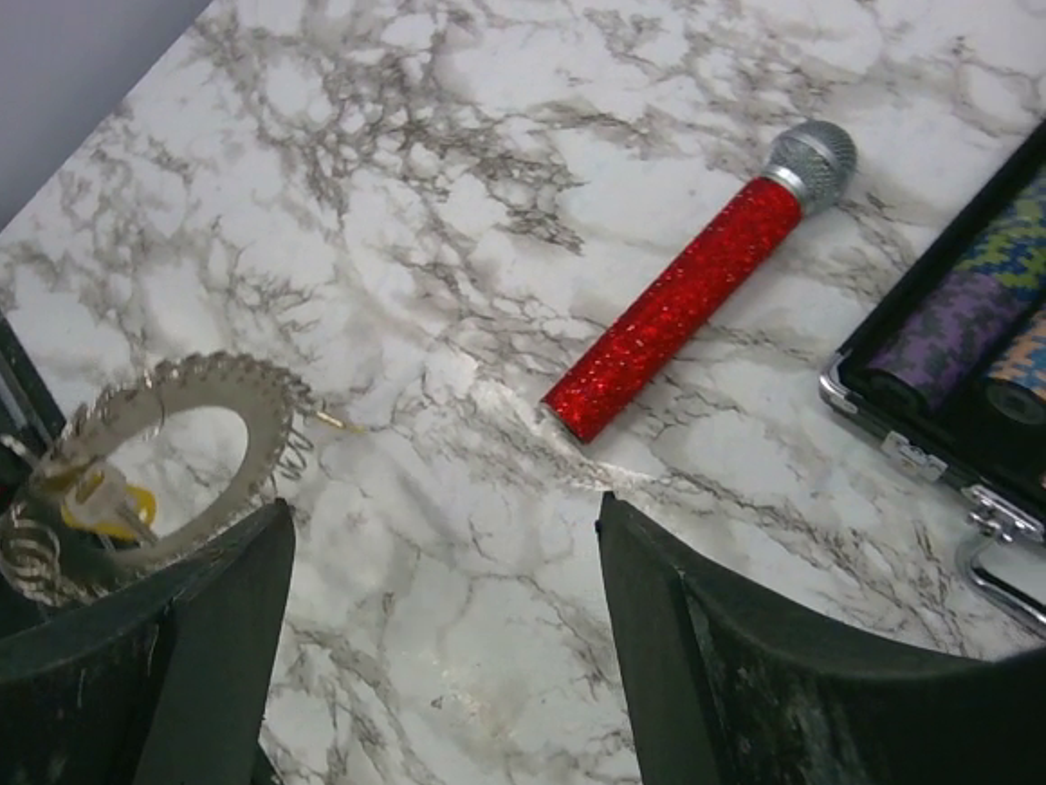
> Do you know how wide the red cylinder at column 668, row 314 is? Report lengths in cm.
Roughly 3.7 centimetres
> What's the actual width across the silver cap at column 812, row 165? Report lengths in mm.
Roughly 46 millimetres
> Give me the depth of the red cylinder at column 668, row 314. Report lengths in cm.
Roughly 40.4 centimetres
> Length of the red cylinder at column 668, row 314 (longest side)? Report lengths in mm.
Roughly 182 millimetres
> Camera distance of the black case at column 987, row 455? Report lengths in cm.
Roughly 33.2 centimetres
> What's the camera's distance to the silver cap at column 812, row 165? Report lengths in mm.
Roughly 392 millimetres
